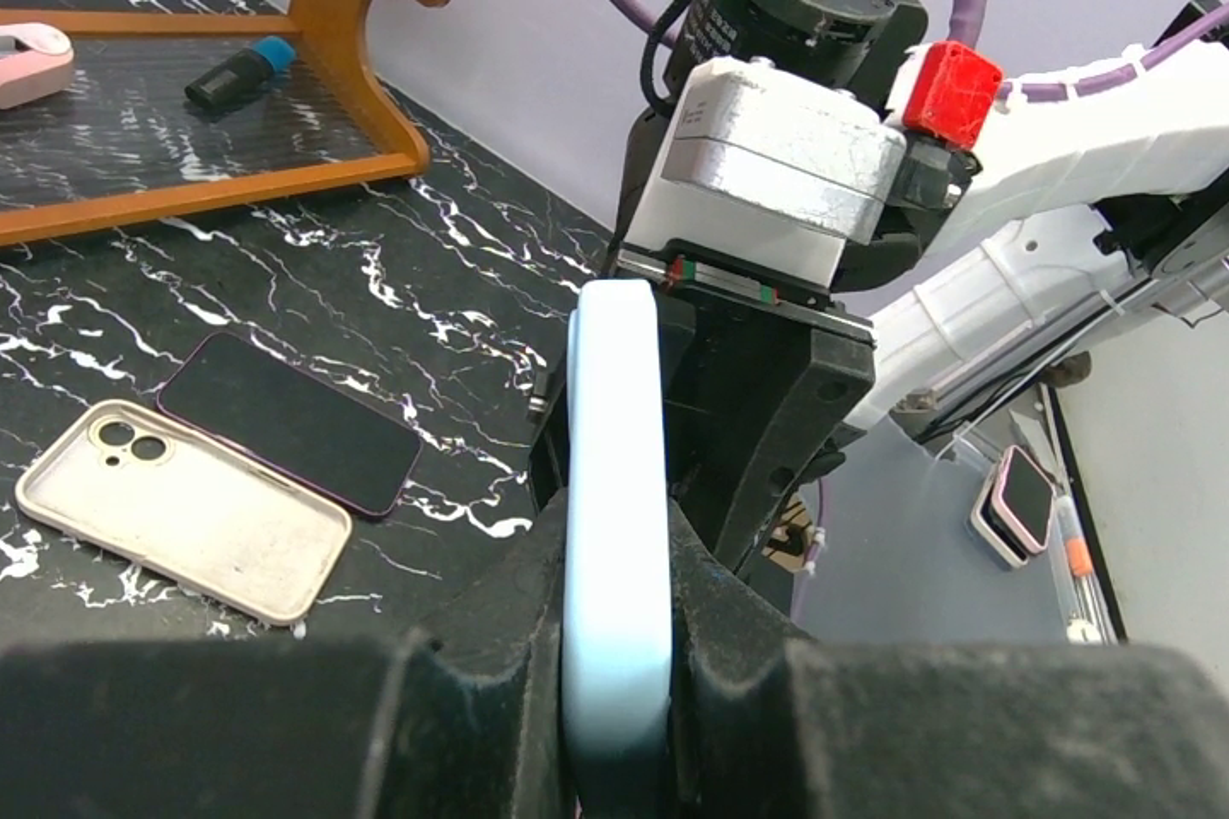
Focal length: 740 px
Need the purple phone at pixel <236, 393>'s length. (Unit: inches) Format: JSON
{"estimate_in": 5.7}
What's the distance to the beige case from the camera position? (Unit: inches) Format: JSON
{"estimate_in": 15.6}
